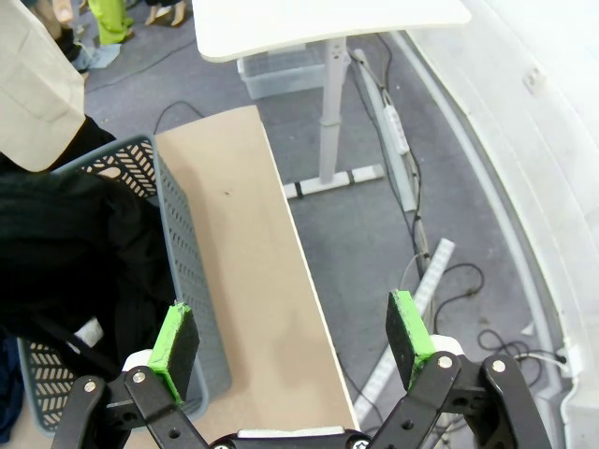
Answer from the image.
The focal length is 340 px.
Question: Depth of the basket located at (177, 253) from the viewer, in meters?
Answer: 0.31

Question: Next: depth of the spot at pixel (317, 291) minus depth of the spot at pixel (84, 434). Use meters.
Answer: 1.23

Question: How far would I have to move to get from the spot at pixel (317, 291) to the basket located at (177, 253) in a straight line, in meters?
Answer: 1.03

Question: Distance, the spot at pixel (98, 413) to the spot at pixel (406, 61), in meters?
Answer: 1.98

